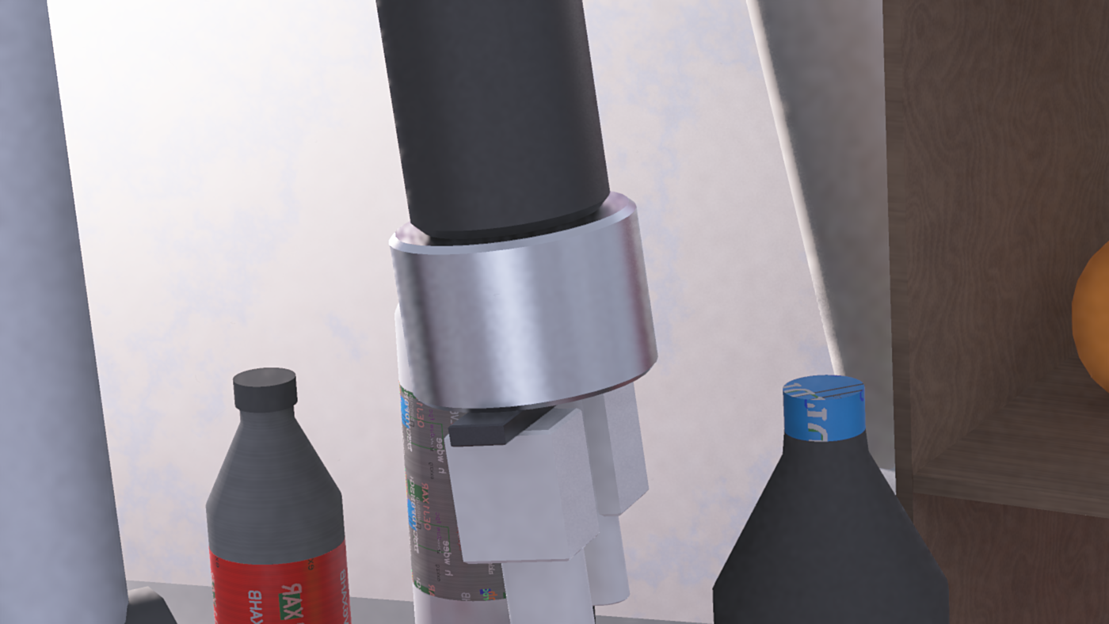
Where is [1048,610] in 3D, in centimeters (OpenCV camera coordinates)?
(20.9, 12.6, 159.5)

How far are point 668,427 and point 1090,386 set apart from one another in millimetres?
782

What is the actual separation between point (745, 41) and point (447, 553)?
0.437 metres

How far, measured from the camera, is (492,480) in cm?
100.9

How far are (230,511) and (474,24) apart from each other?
0.821m

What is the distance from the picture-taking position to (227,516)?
177.6 cm

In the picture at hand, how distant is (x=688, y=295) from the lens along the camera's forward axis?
2.284 meters

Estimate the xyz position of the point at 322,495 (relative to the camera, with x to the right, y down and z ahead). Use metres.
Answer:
(-0.110, 0.087, 1.782)

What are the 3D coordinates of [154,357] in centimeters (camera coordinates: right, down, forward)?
(-25.7, 2.9, 241.7)

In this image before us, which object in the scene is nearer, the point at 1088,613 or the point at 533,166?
the point at 533,166

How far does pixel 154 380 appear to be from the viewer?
95.35 inches

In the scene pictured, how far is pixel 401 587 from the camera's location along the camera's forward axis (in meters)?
2.407

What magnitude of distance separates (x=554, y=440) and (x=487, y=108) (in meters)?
0.091

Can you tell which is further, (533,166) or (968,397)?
(968,397)

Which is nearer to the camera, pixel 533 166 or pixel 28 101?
pixel 533 166

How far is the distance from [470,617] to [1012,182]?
53.2 cm

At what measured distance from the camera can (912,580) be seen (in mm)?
1374

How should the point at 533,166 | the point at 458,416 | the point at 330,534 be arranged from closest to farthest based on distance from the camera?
the point at 533,166 → the point at 330,534 → the point at 458,416

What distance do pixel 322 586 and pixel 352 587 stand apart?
0.635 meters

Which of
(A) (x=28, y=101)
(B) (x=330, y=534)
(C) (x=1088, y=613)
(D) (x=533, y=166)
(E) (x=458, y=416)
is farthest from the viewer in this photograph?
(E) (x=458, y=416)

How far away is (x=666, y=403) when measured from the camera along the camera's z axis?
7.579ft

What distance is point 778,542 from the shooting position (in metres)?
1.373

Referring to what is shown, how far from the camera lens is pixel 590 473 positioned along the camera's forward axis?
1023 mm
